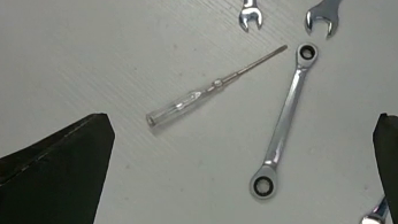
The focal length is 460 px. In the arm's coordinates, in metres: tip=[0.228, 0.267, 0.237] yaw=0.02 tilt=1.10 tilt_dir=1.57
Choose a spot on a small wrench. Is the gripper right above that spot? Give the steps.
Small wrench: at (373, 222)
Spot straight below the gripper: (235, 156)
Gap right in the image ≈ 0.111 m
Gap up in the image ≈ -0.053 m
Image right, in the arm's axes = (cos(yaw), sin(yaw)) = (cos(0.02), sin(0.02)) = (1.000, 0.020)
Image up, in the arm's axes = (-sin(yaw), cos(yaw)) = (-0.020, 1.000)
Move = gap right × image right + gap up × image up = 0.111 × (1.000, 0.020) + (-0.053) × (-0.020, 1.000) = (0.112, -0.051) m
New position = tip + move = (0.228, 0.267) + (0.112, -0.051) = (0.340, 0.216) m
Length of the move = √(0.112² + (-0.051)²) = 0.123 m
Lined up (within 0.02 m)? 0.123 ≥ 0.02, so no
